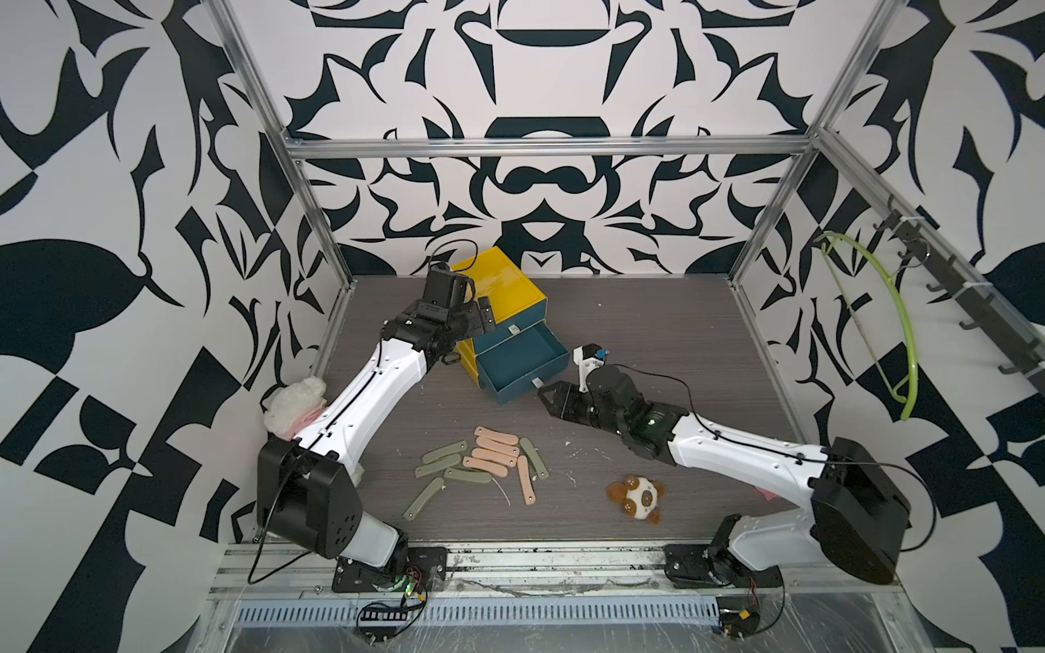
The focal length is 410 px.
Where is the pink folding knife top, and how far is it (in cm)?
(494, 433), 91.5 cm
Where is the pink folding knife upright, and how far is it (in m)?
(528, 489), 0.844 m
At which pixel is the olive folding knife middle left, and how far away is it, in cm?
(453, 460), 87.7 cm
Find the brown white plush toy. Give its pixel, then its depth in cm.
(639, 497), 80.8 cm
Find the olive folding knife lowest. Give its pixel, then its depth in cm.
(428, 492), 84.0 cm
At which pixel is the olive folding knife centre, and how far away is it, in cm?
(464, 475), 86.4 cm
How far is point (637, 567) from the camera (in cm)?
77.2
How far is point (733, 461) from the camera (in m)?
0.52
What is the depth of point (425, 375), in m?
0.58
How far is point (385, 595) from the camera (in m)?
0.73
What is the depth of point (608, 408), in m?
0.64
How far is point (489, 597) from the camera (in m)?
0.73
